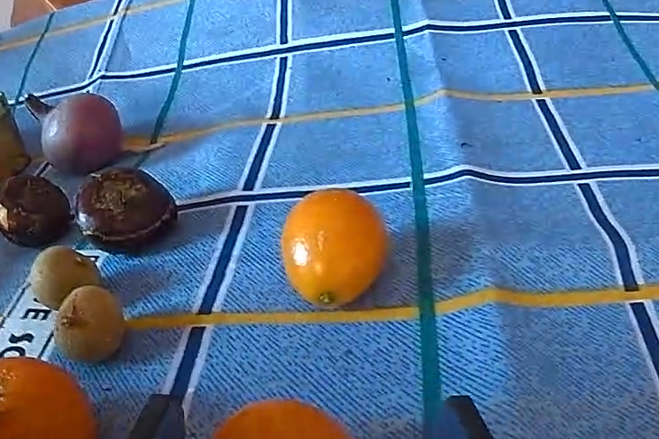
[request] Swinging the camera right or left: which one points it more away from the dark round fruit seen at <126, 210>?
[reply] Right
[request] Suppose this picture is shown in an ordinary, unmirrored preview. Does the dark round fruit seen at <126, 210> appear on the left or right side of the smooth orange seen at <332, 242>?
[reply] Left
